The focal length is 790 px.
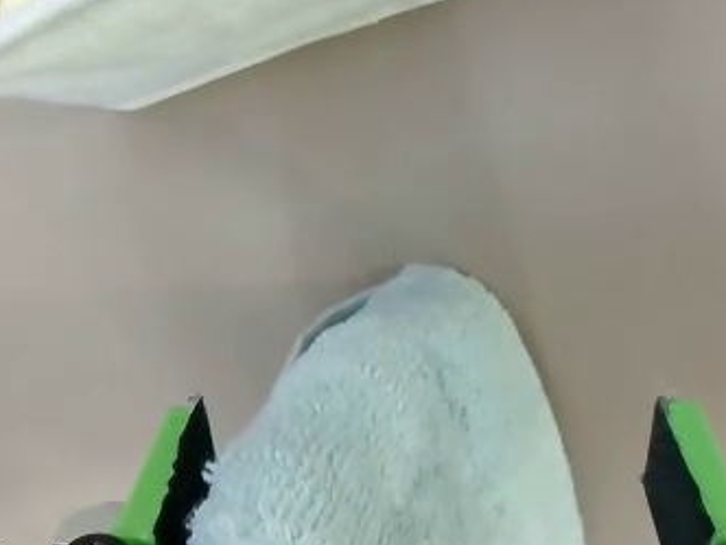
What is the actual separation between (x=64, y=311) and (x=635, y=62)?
0.256m

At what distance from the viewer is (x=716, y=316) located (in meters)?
0.274

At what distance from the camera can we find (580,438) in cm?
29.4

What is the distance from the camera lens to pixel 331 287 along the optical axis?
0.996 ft

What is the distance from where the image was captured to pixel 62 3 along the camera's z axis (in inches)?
6.10

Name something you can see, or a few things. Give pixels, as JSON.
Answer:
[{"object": "teal cone", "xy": [414, 502]}]

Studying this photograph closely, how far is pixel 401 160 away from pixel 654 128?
0.305 ft

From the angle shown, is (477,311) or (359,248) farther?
(359,248)

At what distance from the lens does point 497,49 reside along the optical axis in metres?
0.272

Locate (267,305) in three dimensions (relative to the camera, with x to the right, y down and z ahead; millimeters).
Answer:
(-37, 13, 311)

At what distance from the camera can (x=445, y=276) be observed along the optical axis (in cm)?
28.0

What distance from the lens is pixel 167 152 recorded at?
308 mm

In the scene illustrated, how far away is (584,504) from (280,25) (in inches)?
8.40

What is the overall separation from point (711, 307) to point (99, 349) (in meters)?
0.251

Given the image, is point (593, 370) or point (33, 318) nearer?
point (593, 370)

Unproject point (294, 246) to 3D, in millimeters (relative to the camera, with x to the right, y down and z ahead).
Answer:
(-26, -10, 303)

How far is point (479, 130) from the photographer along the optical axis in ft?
0.918

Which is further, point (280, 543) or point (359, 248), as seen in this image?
point (359, 248)
